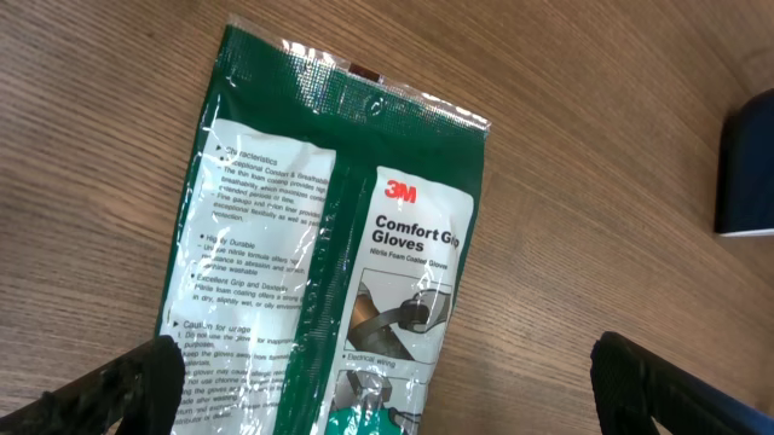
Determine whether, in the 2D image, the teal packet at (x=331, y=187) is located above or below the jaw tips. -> Above.
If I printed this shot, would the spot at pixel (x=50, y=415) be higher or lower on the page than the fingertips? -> Lower.
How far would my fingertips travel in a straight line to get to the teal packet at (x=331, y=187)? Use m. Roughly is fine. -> Approximately 0.09 m.
